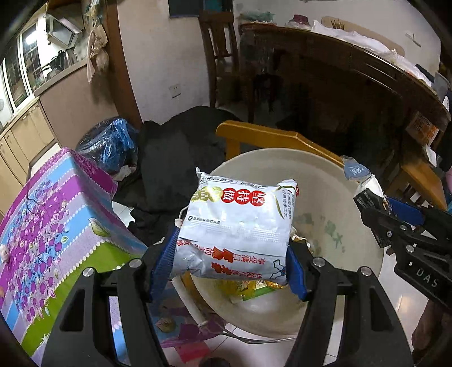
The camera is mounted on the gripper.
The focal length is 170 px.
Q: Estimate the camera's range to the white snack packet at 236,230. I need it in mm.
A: 87 millimetres.
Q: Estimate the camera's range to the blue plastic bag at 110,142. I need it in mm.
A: 744 millimetres.
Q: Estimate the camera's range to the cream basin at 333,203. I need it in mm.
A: 249 millimetres.
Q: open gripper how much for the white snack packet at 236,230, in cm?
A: 5.9 centimetres.
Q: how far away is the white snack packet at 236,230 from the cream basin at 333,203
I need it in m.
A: 0.237 metres.
